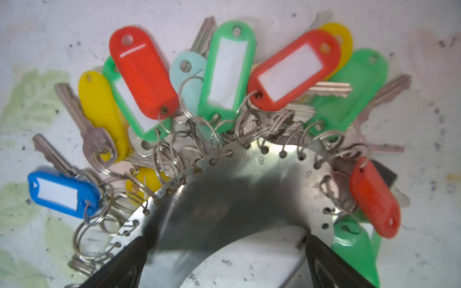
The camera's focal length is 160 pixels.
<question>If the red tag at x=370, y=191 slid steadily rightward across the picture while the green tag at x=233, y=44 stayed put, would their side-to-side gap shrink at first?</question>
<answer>no</answer>
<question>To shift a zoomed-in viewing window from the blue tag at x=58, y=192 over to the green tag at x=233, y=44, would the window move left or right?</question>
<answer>right</answer>
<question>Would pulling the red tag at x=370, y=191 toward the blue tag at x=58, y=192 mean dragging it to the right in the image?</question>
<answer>no</answer>
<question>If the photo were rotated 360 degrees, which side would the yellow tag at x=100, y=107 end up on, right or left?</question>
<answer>left</answer>
